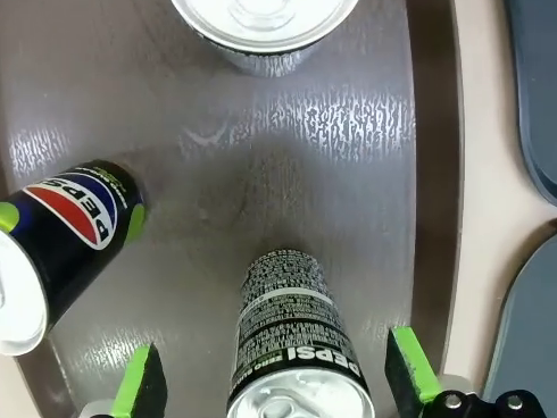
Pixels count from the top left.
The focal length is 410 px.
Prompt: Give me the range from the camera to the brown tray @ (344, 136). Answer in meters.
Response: Close to 0.220 m.

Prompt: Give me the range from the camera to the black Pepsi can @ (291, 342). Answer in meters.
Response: Close to 0.137 m.

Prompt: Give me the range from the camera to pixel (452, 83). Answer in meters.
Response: Close to 0.194 m.

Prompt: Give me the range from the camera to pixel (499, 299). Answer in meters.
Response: Close to 0.254 m.

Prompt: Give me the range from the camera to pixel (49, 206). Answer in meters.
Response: Close to 0.138 m.

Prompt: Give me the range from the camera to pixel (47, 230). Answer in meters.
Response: Close to 0.127 m.

